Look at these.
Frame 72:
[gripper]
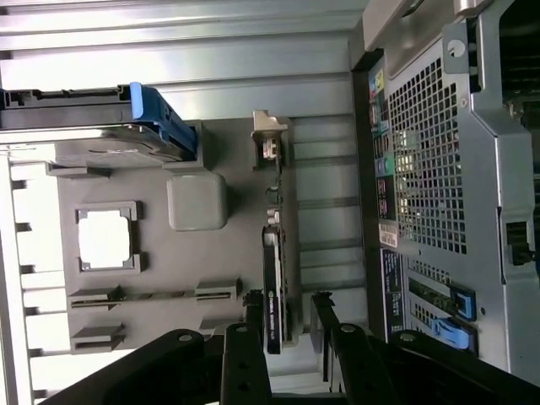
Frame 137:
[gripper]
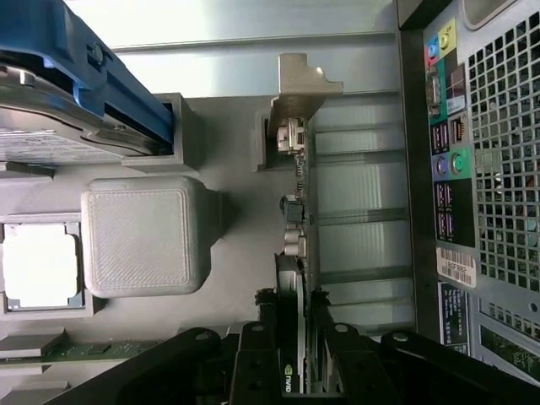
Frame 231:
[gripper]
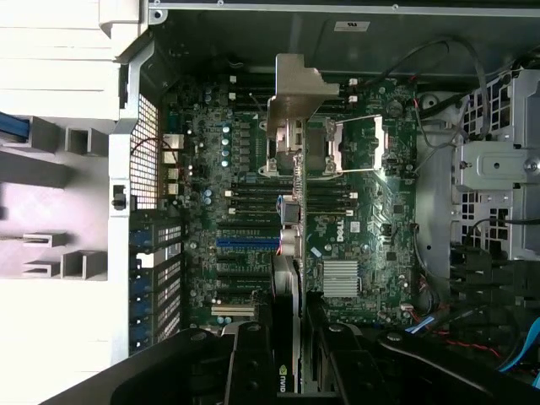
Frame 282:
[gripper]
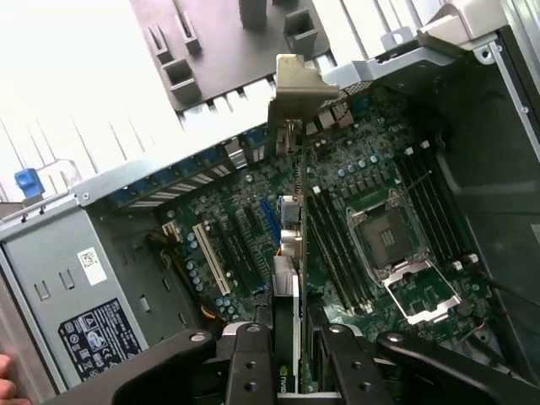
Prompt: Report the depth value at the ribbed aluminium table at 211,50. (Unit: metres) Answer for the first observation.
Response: The z-distance from the camera to the ribbed aluminium table at 211,50 is 0.309 m.

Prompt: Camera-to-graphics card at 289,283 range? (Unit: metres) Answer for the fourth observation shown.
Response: The camera sees the graphics card at 289,283 at a depth of 0.143 m.

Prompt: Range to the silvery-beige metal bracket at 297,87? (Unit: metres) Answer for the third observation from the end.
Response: Looking through the camera, the silvery-beige metal bracket at 297,87 is about 0.116 m away.

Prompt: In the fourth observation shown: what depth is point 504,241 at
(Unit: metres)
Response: Judging by eye, point 504,241 is 0.338 m from the camera.

